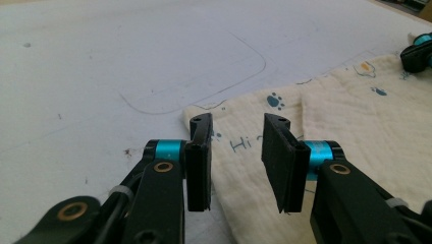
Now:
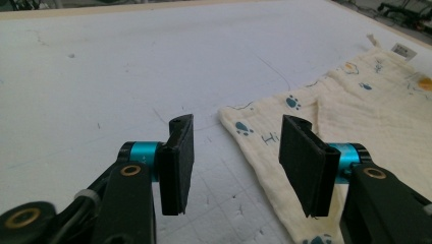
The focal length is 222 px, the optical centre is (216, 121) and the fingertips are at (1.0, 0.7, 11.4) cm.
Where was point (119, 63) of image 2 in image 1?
[82, 50]
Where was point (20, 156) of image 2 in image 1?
out of view
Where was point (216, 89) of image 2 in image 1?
[188, 70]
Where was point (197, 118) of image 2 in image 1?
[167, 100]
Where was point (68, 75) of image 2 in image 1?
[24, 66]
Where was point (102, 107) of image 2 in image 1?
[63, 96]
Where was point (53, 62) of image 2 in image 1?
[5, 53]
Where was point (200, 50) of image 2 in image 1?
[170, 31]
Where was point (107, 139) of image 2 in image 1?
[69, 130]
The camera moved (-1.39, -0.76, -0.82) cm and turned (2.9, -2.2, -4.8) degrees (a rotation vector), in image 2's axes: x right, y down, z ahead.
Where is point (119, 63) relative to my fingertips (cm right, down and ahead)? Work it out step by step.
In image 1: (82, 50)
Lens distortion: small
With the camera's turn undone = (82, 50) rotated by (-2.9, 2.2, 4.8) degrees = (101, 53)
Disparity in x = 101 - 119 = -18 px
Pixels from centre = 101 - 216 = -115 px
Depth = (focal length * move right - pixels from centre * move ahead) / disparity = (222 * (-1.39) - (-115) * (-0.82)) / (-18) = (-308.58 - 94.3) / (-18) = -402.88 / (-18) = 22.4 cm
Right of the camera = (x - centre x) * depth / focal length = (119 - 216) * 22.4 / 222 = -9.8 cm
Down from the camera = (y - centre y) * depth / focal length = (63 - 121) * 22.4 / 222 = -5.9 cm
From the fingertips = (right, down, depth) - fingertips = (-9.8, -5.9, 22.4) - (1.0, 0.7, 11.4) = (-10.8, -6.6, 11.0) cm
Is that point where the fingertips would close? no
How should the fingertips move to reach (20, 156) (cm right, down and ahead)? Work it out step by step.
In image 1: out of view, so can't triangulate
Estimated depth: about 13.8 cm
Right of the camera = (x - centre x) * depth / focal length = (20 - 216) * 13.8 / 222 = -12.2 cm
Down from the camera = (y - centre y) * depth / focal length = (156 - 121) * 13.8 / 222 = 2.2 cm
From the fingertips = (right, down, depth) - fingertips = (-12.2, 2.2, 13.8) - (1.0, 0.7, 11.4) = (-13.2, 1.5, 2.4) cm
Is that point where the fingertips would close? no
